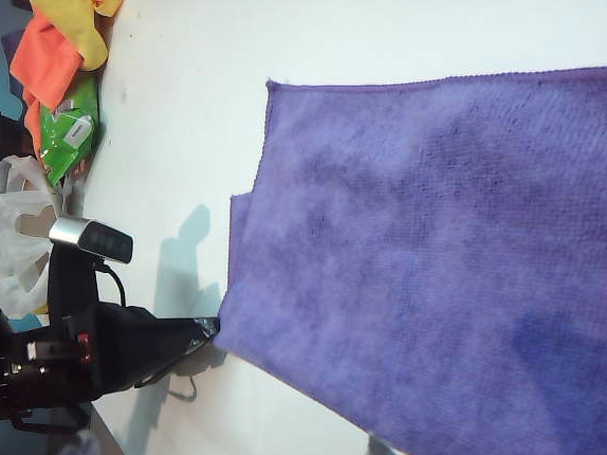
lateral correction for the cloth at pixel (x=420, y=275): right
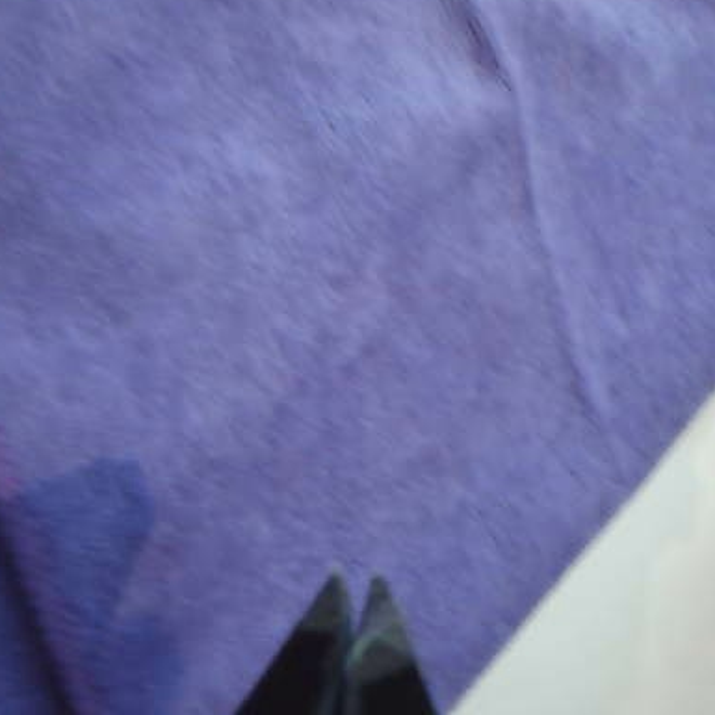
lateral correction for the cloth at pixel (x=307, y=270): left
